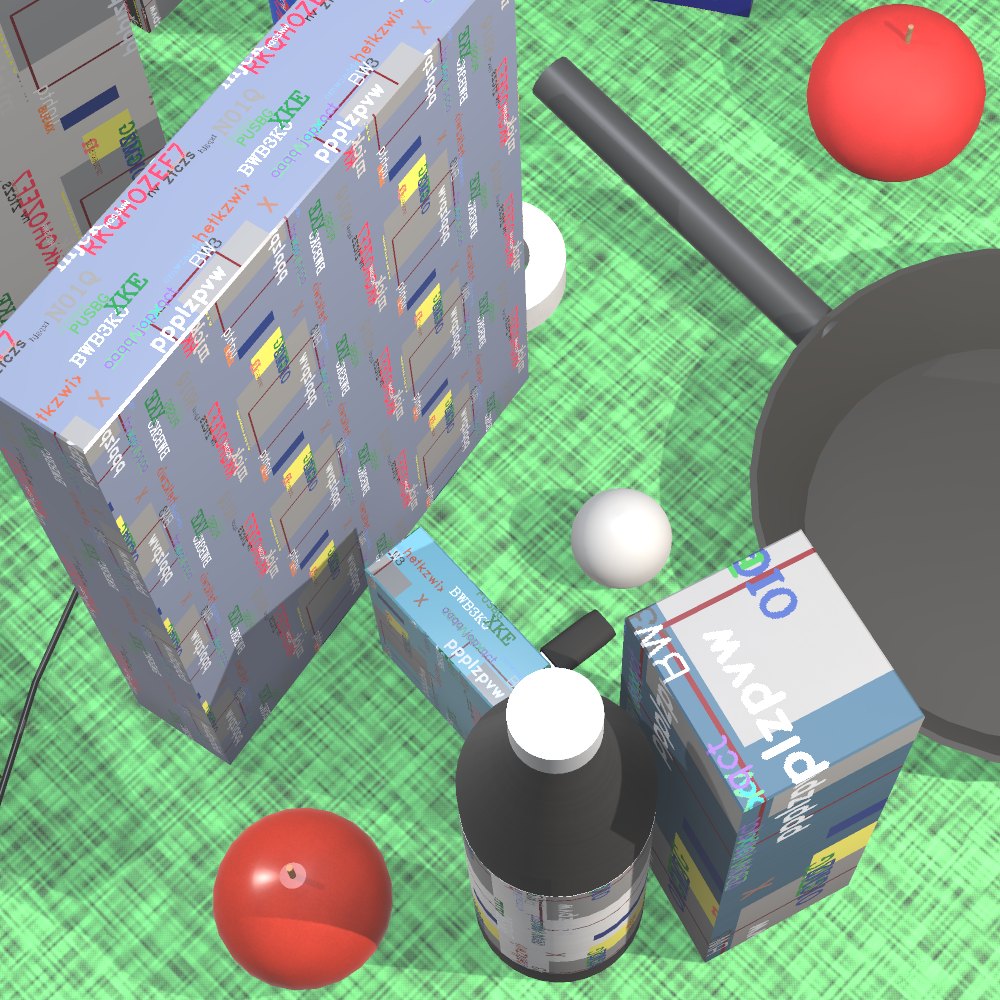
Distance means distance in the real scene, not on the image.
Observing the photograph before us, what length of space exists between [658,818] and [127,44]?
0.378 m

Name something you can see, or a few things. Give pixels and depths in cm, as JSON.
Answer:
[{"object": "plug", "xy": [578, 641], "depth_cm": 84.8}]

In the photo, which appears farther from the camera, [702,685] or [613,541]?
[613,541]

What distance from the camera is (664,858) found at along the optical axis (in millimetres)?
775

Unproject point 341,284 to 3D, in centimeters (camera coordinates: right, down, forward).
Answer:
(-5.3, -7.3, 68.1)

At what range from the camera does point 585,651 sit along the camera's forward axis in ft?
2.777

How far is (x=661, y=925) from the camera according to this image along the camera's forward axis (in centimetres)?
80.3

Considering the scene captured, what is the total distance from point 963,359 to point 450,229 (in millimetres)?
284

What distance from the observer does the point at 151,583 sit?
67.4cm

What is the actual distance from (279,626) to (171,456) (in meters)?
0.178

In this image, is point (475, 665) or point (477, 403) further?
point (477, 403)

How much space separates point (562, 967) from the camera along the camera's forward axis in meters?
0.771

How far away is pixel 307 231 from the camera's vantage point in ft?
2.091

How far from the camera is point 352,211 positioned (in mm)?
659

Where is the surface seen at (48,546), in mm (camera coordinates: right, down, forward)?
(-198, 20, 885)

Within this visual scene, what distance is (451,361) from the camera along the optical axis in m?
0.814

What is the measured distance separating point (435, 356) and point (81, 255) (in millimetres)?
207

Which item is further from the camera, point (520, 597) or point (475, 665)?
point (520, 597)
